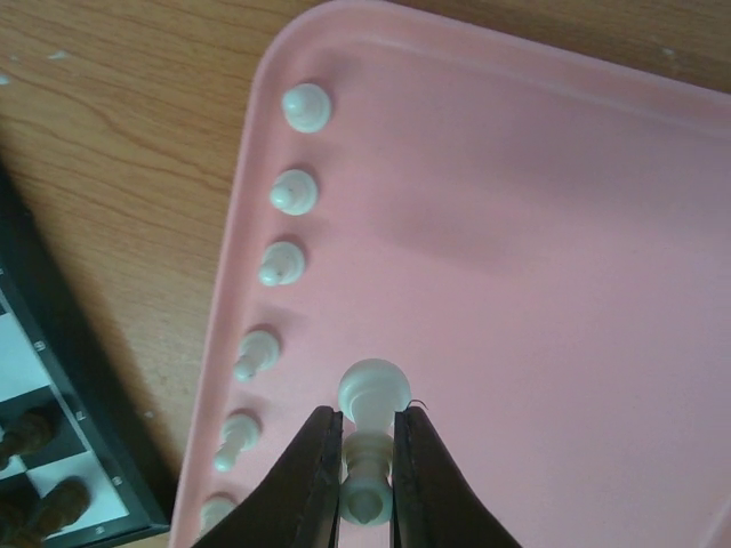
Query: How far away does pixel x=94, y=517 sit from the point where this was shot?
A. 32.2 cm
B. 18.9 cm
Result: B
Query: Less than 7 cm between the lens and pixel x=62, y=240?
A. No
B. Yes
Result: A
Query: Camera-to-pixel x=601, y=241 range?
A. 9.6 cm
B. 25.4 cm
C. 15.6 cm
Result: C
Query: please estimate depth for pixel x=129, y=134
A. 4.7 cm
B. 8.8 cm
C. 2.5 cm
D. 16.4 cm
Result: D
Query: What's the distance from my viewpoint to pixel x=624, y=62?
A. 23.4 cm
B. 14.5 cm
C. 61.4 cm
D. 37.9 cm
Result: B
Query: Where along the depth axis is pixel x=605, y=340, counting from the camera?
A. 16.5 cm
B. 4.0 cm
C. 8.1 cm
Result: A
